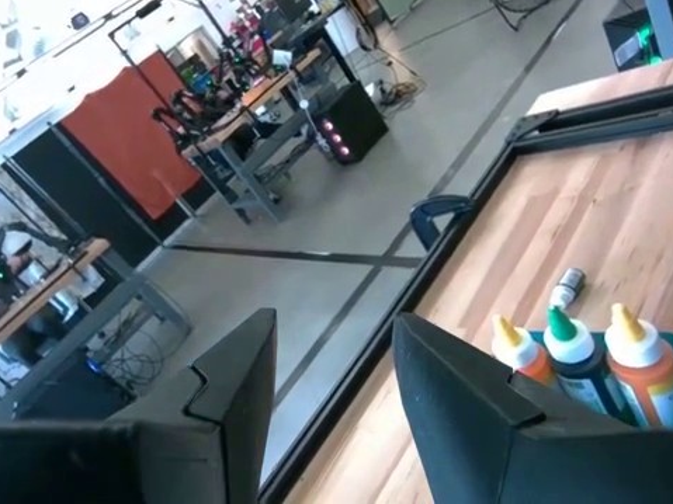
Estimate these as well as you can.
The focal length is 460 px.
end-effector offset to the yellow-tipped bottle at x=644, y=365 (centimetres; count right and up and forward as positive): [19.5, -10.0, 13.6]
